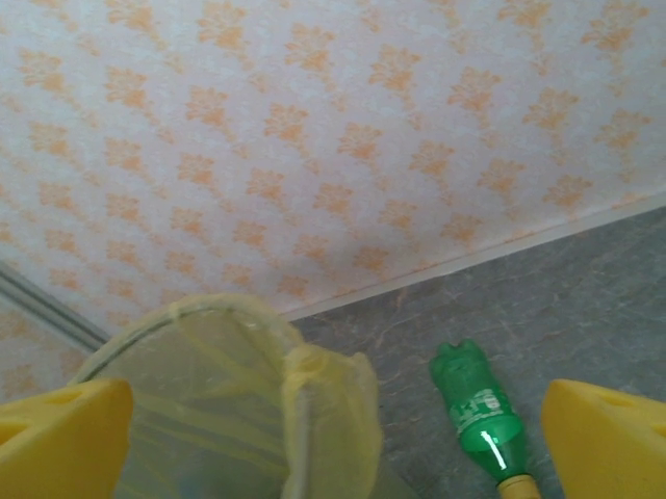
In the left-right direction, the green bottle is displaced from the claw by 133 mm to the right.
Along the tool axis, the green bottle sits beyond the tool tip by 201 mm.
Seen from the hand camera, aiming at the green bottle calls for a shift down.
